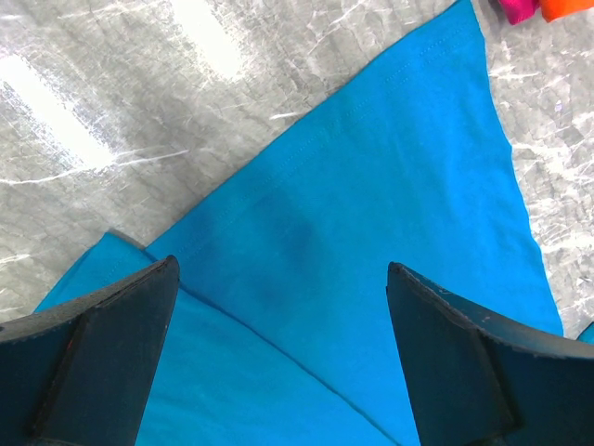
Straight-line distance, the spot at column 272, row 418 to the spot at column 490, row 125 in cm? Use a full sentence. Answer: The distance separating the spot at column 272, row 418 and the spot at column 490, row 125 is roughly 26.5 centimeters.
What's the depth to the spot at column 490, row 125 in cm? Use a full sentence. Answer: Measured from the camera, the spot at column 490, row 125 is 24.4 centimeters away.
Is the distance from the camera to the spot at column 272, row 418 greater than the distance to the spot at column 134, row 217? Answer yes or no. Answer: yes
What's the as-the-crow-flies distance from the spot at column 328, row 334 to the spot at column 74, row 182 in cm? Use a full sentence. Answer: The direct distance between the spot at column 328, row 334 and the spot at column 74, row 182 works out to 19.0 centimeters.
